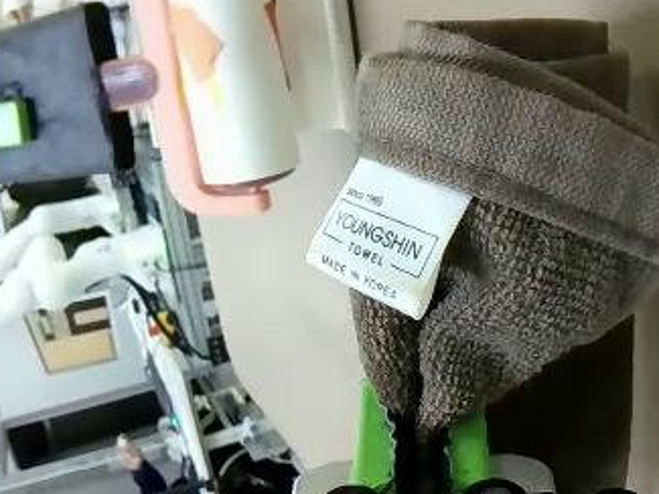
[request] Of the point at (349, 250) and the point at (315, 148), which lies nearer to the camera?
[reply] The point at (349, 250)
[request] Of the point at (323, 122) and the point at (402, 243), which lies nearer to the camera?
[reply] The point at (402, 243)
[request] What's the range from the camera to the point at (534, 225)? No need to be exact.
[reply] ~110 millimeters
